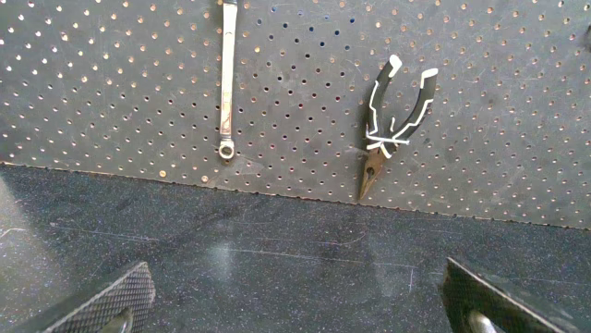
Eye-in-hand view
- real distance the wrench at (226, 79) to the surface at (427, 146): 24 cm.
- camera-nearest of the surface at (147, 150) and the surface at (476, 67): The surface at (476, 67).
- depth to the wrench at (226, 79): 32 cm.
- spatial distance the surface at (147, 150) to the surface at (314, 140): 20 cm.
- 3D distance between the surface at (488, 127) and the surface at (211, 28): 32 cm.
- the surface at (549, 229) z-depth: 39 cm.
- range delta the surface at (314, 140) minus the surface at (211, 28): 5 cm.
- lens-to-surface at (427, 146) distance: 35 cm.
